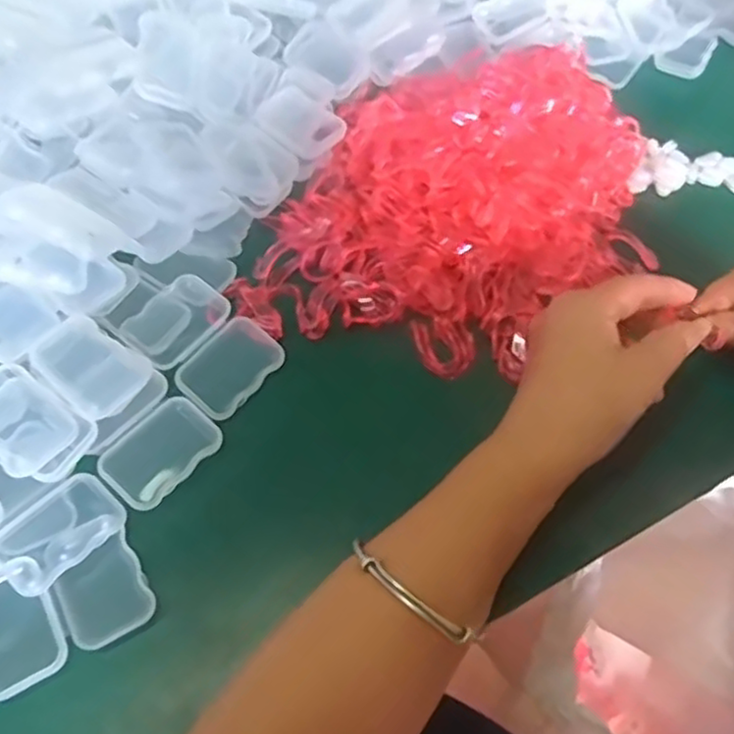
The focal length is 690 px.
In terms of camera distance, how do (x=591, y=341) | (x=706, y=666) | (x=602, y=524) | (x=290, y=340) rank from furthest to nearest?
(x=706, y=666), (x=290, y=340), (x=602, y=524), (x=591, y=341)

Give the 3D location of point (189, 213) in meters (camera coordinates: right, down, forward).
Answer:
(-0.100, -0.087, 0.394)

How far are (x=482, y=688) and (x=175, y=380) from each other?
351 mm

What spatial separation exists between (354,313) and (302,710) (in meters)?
0.210

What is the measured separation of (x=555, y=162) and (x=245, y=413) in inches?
9.54

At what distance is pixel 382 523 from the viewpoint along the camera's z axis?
0.380m

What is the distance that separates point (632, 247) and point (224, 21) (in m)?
0.308

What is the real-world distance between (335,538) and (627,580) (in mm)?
479

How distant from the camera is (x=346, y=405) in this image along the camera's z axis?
1.289 feet

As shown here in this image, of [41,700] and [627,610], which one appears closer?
[41,700]

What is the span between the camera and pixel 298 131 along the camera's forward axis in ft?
1.453

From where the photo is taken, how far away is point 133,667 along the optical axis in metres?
0.299

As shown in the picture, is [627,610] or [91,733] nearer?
[91,733]

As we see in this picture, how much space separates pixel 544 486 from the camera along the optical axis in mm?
304

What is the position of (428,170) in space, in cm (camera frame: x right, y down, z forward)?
(3.7, -11.8, 41.7)

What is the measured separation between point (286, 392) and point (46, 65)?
0.225 meters

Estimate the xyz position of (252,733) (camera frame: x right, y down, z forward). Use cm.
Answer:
(-4.0, 12.9, 24.4)

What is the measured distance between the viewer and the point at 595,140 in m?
0.447

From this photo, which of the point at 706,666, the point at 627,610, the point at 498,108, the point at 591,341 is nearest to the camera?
the point at 591,341

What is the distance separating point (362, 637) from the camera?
0.988 feet

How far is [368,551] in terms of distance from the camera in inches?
11.22

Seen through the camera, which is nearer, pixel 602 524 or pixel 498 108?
pixel 602 524

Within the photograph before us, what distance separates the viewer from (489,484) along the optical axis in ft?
0.984
